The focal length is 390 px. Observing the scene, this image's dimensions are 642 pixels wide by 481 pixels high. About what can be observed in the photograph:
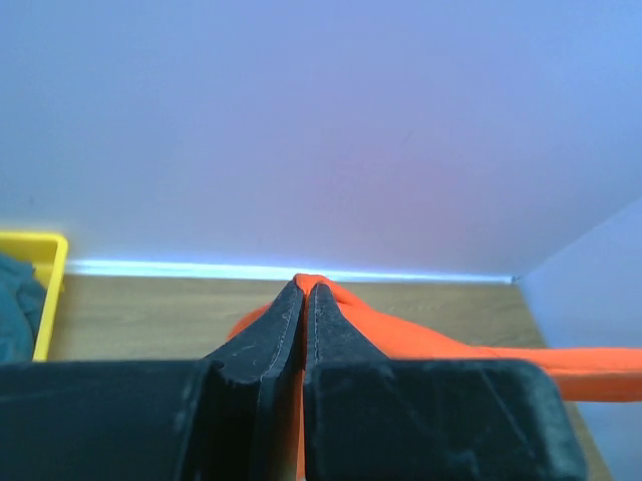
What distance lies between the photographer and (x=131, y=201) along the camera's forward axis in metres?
0.521

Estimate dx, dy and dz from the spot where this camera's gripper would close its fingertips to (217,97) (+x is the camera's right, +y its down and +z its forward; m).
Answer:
(-0.110, -0.177, 0.273)

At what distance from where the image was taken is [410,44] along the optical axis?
1.359 feet

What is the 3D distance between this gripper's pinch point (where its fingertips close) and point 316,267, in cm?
58.9

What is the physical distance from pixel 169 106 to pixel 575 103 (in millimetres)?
521

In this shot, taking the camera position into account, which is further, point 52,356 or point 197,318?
point 197,318

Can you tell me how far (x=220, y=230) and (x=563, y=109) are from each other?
51.9 centimetres

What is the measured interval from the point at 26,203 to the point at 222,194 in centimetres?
24.2

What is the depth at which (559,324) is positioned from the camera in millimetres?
875

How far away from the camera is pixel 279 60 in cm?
40.2

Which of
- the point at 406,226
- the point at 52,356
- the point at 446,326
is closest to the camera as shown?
the point at 52,356

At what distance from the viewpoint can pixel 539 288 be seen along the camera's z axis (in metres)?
0.925

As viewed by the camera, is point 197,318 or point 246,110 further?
point 197,318

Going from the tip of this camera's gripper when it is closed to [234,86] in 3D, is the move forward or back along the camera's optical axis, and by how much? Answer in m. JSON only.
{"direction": "forward", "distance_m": 0.266}

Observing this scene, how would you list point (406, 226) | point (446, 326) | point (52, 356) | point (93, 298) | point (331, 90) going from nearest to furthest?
point (331, 90), point (52, 356), point (93, 298), point (406, 226), point (446, 326)

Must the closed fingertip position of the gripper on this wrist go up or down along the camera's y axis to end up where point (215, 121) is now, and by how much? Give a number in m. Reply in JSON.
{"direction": "up", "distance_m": 0.158}

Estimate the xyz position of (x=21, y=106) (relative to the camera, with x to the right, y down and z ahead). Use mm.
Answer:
(-303, -140, 390)

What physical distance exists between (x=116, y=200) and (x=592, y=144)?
2.313 ft

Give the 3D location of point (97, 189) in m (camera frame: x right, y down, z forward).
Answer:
(-0.287, -0.072, 0.494)

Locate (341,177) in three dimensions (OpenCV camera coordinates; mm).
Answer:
(25, -97, 560)

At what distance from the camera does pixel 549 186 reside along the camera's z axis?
2.214ft

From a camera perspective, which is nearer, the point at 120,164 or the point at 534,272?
the point at 120,164

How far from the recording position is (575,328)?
843 mm

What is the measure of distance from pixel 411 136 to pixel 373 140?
0.174 feet

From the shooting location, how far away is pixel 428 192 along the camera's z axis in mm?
626

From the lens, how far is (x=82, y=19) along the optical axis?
0.337 m

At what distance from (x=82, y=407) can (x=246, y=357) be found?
4.8 centimetres
